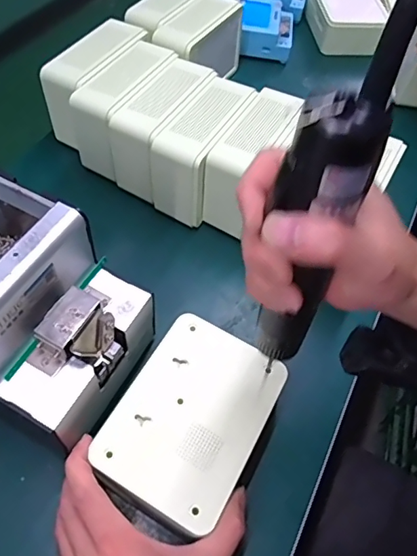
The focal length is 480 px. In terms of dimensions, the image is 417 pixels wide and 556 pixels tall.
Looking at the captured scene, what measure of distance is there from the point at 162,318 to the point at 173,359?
143mm

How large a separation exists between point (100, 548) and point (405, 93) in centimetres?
64.7

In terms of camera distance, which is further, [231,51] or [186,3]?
[231,51]

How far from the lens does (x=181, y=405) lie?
37.3cm

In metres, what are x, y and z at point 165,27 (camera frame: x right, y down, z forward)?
(-0.052, -0.300, 0.557)

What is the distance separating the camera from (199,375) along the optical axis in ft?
1.267

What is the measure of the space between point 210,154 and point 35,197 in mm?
173

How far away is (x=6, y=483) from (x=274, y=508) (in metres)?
0.211

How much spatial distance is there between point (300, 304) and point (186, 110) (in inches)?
11.40

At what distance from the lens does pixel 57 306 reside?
353 mm

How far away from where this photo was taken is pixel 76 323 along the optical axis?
0.346 metres

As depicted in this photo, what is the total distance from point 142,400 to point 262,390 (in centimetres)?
9.3

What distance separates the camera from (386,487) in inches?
22.70

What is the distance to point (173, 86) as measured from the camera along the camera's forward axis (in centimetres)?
49.7

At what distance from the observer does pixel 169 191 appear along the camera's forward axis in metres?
0.494

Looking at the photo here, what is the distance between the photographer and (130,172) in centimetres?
51.2

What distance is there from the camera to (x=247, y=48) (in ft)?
2.277

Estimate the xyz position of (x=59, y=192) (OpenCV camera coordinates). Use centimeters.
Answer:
(-17.5, -10.1, 56.0)

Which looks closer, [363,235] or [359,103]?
[359,103]

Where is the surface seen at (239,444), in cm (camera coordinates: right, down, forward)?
(2.2, 12.1, 36.3)

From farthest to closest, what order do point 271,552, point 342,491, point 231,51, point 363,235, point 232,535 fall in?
point 231,51, point 342,491, point 271,552, point 232,535, point 363,235

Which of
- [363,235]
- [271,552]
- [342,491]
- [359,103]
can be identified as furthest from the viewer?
[342,491]
